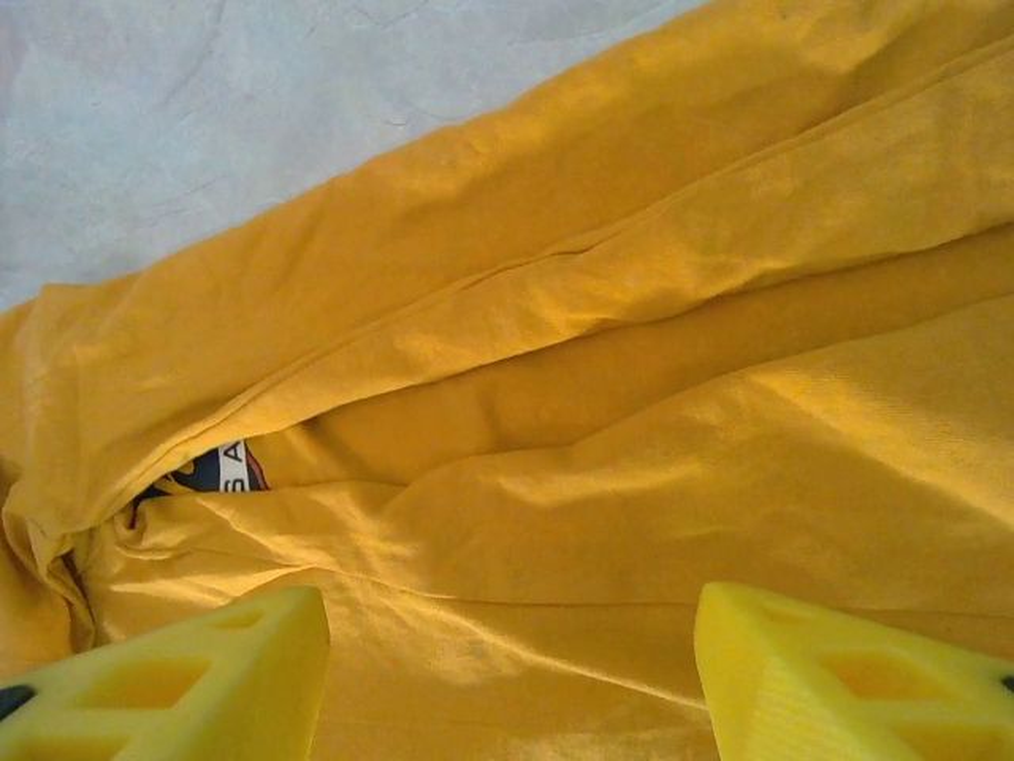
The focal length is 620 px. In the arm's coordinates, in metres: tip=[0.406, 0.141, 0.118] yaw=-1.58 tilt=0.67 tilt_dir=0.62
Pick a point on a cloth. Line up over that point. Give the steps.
Cloth: pixel (634, 317)
Spot straight below the gripper: (653, 519)
Offset right in the picture ≈ -0.003 m
Offset up in the picture ≈ 0.060 m
Picture right, in the arm's axes = (cos(yaw), sin(yaw)) = (cos(-1.58), sin(-1.58)) = (-0.009, -1.000)
Picture up, in the arm's axes = (-sin(yaw), cos(yaw)) = (1.000, -0.009)
Move = offset right * picture right + offset up * picture up = -0.003 * (-0.009, -1.000) + 0.060 * (1.000, -0.009) = (0.060, 0.002) m
Target = tip + move = (0.406, 0.141) + (0.060, 0.002) = (0.466, 0.143) m
Distance to move = sqrt(0.060^2 + 0.002^2) = 0.060 m
Lined up already (within 0.02 m)? 0.060 >= 0.02, so no
